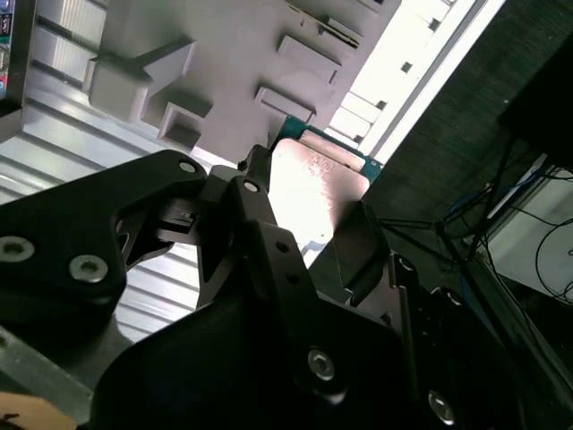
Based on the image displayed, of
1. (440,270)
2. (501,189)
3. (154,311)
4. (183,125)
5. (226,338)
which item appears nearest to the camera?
(226,338)

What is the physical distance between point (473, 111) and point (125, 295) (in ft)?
3.87

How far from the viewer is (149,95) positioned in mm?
213

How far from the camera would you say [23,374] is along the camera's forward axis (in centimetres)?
5.9

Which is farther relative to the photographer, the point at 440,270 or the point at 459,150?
the point at 440,270

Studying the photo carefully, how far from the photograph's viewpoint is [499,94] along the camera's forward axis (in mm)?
1142

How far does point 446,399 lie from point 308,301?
1.31 inches

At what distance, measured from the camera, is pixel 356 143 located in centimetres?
36.8

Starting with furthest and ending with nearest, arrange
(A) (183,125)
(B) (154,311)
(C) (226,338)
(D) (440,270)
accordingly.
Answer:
(D) (440,270) → (B) (154,311) → (A) (183,125) → (C) (226,338)

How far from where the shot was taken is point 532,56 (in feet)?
3.54

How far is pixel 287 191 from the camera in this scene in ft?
0.48

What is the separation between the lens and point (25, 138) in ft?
1.20

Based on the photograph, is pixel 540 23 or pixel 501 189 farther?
pixel 501 189

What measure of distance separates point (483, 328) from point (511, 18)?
4.117ft

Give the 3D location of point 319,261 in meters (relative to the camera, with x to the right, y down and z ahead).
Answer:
(0.143, 0.208, 1.508)

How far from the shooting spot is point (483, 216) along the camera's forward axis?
44.39 inches

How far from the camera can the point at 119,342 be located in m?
0.07

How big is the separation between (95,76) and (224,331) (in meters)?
0.18

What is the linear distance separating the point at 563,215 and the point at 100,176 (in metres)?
1.52

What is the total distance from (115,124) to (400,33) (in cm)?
28.7

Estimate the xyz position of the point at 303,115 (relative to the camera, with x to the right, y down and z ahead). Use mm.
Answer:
(17, -91, 332)

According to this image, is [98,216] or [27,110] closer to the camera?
[98,216]

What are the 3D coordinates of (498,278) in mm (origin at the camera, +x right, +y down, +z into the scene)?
(628, 195, 1037)
